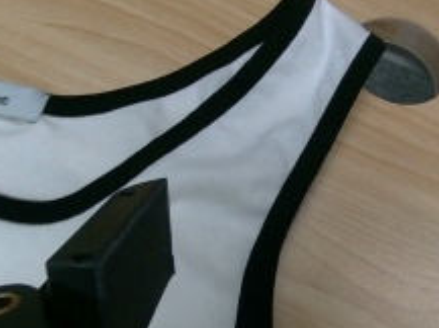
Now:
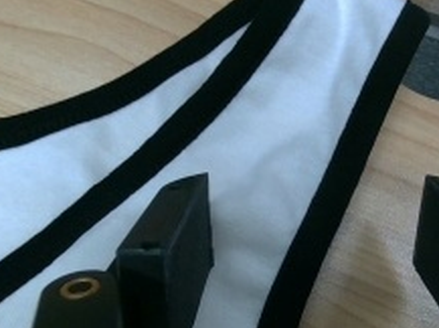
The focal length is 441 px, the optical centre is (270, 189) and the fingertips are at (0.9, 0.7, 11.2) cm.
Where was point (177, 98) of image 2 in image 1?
[211, 88]
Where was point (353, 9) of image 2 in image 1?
[333, 37]
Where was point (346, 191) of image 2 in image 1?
[322, 155]
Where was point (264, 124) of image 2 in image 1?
[269, 109]
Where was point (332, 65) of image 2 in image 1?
[318, 74]
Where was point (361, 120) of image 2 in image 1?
[333, 111]
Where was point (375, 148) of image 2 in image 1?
[342, 130]
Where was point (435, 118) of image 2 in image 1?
[388, 114]
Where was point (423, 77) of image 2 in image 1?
[383, 87]
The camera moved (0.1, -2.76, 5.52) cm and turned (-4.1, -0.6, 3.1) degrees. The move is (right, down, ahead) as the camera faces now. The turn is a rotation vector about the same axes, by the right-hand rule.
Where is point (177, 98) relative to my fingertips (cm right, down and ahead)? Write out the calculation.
Match in image 1: (211, 88)
Lens distortion: small
Without the rotation = (211, 88) rotated by (4.1, 0.6, -3.1) degrees = (208, 58)
Parallax in y = 58 - 98 = -40 px
Pixels from centre = 58 - 189 = -131 px
Depth = (focal length × move down - pixels from centre × move ahead) / parallax = (441 × (-2.76) - (-131) × 5.52) / (-40) = (-1217.16 - (-723.12)) / (-40) = -494.04 / (-40) = 12.4 cm
Right of the camera = (x - centre x) × depth / focal length = (177 - 270) × 12.4 / 441 = -2.6 cm
Down from the camera = (y - centre y) × depth / focal length = (98 - 189) × 12.4 / 441 = -2.6 cm
Offset = (right, down, depth) - fingertips = (-2.6, -2.6, 12.4) - (0.9, 0.7, 11.2) = (-3.5, -3.3, 1.2) cm
Is that point where the fingertips would close? no
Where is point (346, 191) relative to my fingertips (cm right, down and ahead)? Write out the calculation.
Match in image 1: (322, 155)
Lens distortion: small
Without the rotation = (322, 155) rotated by (4.1, 0.6, -3.1) degrees = (324, 120)
Parallax in y = 120 - 191 = -71 px
Pixels from centre = 120 - 189 = -69 px
Depth = (focal length × move down - pixels from centre × move ahead) / parallax = (441 × (-2.76) - (-69) × 5.52) / (-71) = (-1217.16 - (-380.88)) / (-71) = -836.28 / (-71) = 11.8 cm
Right of the camera = (x - centre x) × depth / focal length = (346 - 270) × 11.8 / 441 = 2.0 cm
Down from the camera = (y - centre y) × depth / focal length = (191 - 189) × 11.8 / 441 = 0.1 cm
Offset = (right, down, depth) - fingertips = (2.0, 0.1, 11.8) - (0.9, 0.7, 11.2) = (1.1, -0.6, 0.6) cm
Is that point where the fingertips would close? maybe
